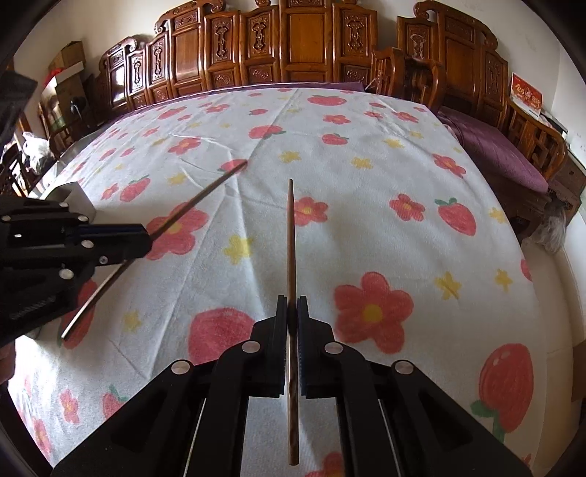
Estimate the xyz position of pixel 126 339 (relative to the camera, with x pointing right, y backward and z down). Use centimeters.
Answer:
(-12.4, -12.5, 6.9)

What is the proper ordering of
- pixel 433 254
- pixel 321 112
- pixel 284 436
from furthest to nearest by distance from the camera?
pixel 321 112 → pixel 433 254 → pixel 284 436

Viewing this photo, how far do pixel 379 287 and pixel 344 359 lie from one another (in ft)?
0.277

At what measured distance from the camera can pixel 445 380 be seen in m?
0.100

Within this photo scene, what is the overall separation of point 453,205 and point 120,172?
1.541 feet

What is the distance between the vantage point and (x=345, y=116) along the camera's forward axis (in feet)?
1.064

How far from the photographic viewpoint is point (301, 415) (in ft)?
0.326

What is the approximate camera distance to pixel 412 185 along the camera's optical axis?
0.688ft

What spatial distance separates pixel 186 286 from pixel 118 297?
0.071m

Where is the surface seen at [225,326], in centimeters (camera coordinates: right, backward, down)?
(-4.2, -13.4, 5.0)

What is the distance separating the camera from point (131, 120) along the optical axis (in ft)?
1.643

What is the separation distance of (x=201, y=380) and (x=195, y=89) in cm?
147.0

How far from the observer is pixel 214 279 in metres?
0.155

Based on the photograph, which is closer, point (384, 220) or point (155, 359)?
point (155, 359)

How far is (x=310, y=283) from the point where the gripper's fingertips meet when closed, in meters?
0.027

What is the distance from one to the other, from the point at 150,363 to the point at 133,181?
25.3 centimetres

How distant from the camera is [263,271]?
0.516 feet

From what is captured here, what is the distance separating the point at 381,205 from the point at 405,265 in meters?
0.064

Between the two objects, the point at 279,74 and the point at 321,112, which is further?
the point at 279,74

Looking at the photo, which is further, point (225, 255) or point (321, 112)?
point (321, 112)

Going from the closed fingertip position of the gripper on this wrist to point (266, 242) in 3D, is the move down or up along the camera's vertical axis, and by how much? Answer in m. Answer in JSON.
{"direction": "up", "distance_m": 0.040}

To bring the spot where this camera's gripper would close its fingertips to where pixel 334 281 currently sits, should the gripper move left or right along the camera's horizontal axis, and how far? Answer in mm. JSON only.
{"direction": "right", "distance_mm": 28}

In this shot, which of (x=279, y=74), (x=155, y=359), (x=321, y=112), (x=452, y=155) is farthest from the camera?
(x=279, y=74)

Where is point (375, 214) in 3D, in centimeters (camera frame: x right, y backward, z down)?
(7.3, -18.5, -2.9)

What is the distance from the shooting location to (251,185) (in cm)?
21.6

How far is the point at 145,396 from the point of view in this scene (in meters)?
0.048

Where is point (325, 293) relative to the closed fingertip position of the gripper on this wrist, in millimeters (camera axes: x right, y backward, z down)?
(21, -16, -7)
